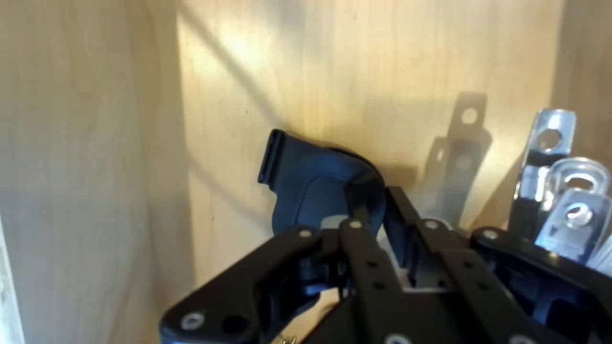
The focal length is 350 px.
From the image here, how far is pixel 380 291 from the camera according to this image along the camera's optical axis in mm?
86

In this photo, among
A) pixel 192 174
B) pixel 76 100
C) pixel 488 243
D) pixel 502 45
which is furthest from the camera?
pixel 192 174

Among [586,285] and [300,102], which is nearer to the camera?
[586,285]

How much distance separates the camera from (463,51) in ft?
0.551

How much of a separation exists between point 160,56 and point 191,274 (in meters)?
0.123

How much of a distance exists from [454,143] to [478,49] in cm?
4.6

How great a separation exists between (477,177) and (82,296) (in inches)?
7.56

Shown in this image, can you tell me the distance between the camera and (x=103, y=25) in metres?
0.155

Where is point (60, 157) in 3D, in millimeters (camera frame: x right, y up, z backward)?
(-95, 6, -134)

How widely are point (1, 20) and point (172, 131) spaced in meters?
0.086

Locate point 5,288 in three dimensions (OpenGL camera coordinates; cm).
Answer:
(-9.9, -3.8, -11.5)

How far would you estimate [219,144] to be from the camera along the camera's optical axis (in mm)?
189

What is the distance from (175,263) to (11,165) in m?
0.110

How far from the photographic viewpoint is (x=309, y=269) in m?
0.117

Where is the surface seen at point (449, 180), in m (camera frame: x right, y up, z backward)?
(0.074, -0.004, -0.184)

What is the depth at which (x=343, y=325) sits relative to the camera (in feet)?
0.273

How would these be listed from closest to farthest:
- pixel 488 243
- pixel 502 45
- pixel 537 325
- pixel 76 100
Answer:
pixel 537 325, pixel 488 243, pixel 76 100, pixel 502 45

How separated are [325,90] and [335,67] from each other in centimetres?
1.2

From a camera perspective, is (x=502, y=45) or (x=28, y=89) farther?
(x=502, y=45)

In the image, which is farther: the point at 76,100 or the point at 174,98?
the point at 174,98

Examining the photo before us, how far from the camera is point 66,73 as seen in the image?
13.6 cm

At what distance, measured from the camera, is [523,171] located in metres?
0.147

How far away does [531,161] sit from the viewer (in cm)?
14.5
